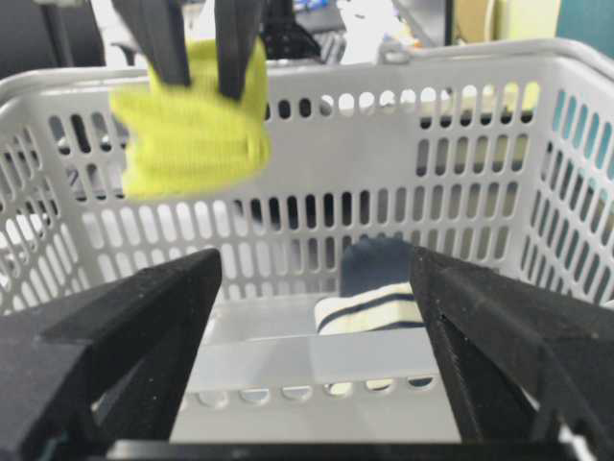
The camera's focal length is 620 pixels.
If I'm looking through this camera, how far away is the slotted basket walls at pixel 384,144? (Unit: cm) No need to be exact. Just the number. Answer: 46
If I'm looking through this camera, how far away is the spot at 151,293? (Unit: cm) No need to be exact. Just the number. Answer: 11
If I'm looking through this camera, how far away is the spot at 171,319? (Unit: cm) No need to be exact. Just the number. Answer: 13
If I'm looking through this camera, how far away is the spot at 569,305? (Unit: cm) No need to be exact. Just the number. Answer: 10
